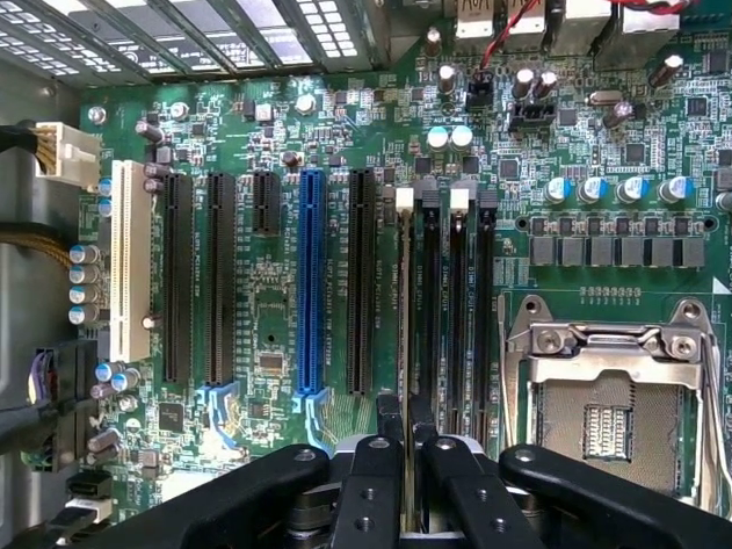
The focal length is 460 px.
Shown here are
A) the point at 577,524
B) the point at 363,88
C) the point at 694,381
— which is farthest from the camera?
the point at 363,88

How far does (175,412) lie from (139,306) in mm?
50

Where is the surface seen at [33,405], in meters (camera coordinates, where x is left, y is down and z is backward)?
(0.116, 0.046, -0.156)

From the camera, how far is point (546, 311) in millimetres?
174

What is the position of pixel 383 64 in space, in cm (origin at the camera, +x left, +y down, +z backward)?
(-0.7, -8.5, -18.5)

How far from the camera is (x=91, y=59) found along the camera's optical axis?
183 millimetres

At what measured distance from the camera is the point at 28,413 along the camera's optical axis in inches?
5.96

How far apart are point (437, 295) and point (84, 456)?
175mm

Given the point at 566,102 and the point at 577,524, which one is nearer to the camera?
the point at 577,524

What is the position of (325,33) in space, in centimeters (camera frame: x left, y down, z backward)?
(1.4, -8.4, -16.0)

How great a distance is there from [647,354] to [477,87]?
0.11m

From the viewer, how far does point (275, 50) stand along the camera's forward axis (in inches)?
6.94

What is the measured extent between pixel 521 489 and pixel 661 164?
0.14 m

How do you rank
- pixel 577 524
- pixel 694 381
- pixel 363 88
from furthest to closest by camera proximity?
1. pixel 363 88
2. pixel 694 381
3. pixel 577 524

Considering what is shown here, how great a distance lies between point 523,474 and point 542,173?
119mm

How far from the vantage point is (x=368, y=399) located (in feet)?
0.62

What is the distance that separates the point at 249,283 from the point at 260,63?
0.300ft

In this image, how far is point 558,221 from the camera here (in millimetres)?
175

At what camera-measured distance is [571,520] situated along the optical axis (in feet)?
0.30

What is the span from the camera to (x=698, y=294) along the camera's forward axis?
0.546ft

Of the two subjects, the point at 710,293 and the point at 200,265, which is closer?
the point at 710,293

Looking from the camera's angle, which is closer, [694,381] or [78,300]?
[694,381]

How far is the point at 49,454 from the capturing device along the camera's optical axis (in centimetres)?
18.3
